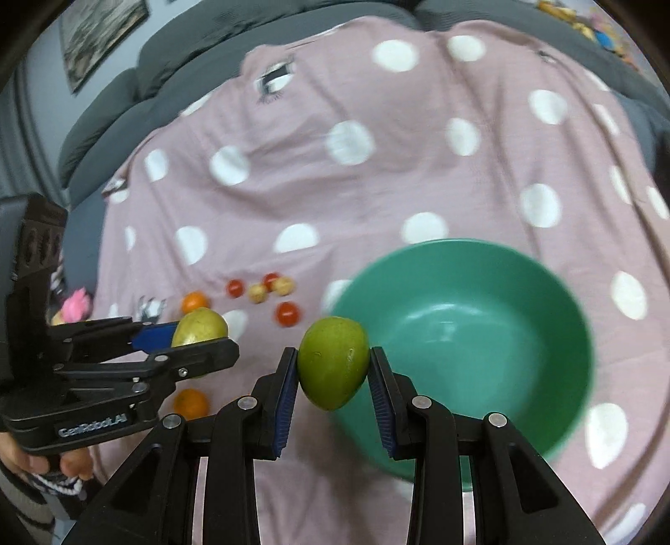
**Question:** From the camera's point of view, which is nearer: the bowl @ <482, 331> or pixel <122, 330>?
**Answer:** pixel <122, 330>

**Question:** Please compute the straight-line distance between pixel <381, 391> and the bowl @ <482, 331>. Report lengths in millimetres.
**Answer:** 189

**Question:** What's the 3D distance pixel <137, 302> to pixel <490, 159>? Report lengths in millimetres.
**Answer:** 656

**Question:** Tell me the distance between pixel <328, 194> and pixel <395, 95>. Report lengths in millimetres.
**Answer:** 197

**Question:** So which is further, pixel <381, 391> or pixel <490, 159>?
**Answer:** pixel <490, 159>

